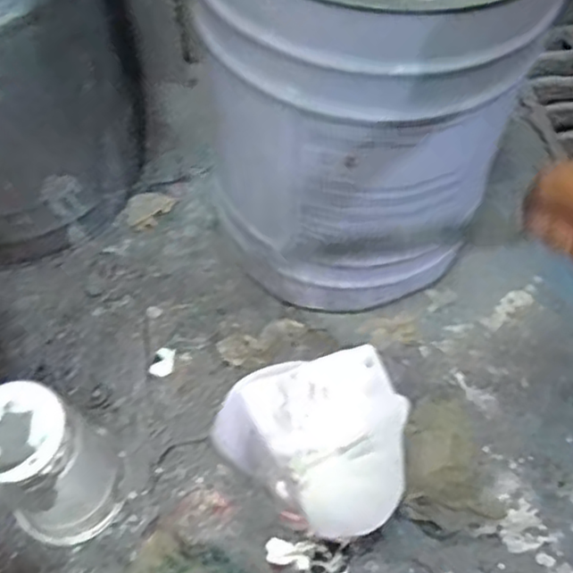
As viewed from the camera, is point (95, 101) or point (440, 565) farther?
point (95, 101)

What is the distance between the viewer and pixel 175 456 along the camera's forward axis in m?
0.584

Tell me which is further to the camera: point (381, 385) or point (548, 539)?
point (548, 539)

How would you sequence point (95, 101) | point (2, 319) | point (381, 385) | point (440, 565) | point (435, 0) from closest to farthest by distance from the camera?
point (435, 0) < point (381, 385) < point (440, 565) < point (95, 101) < point (2, 319)

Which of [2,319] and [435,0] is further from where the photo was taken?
[2,319]

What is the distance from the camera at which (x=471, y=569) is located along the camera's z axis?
532mm

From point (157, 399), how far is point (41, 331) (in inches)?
4.96

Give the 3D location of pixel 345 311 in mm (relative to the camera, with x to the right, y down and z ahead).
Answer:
(56, 23, 641)

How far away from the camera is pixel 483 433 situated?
595mm

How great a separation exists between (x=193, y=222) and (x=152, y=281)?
0.082m

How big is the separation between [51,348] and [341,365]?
0.280 metres

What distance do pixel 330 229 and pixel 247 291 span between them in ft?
0.465

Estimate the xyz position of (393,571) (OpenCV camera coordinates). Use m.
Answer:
(0.082, 0.218, 0.537)

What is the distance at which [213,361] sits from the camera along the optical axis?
61.4cm

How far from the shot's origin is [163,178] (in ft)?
2.396

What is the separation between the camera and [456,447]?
0.579 meters

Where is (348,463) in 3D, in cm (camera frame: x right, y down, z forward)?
(4.3, 12.1, 47.6)

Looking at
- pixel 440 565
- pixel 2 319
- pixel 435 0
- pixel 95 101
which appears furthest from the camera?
pixel 2 319

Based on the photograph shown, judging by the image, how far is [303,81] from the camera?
0.428 meters

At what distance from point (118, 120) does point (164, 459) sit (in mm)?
308

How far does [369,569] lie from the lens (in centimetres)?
53.7

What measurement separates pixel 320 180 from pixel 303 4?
0.143 metres

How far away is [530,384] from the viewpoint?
62.1cm
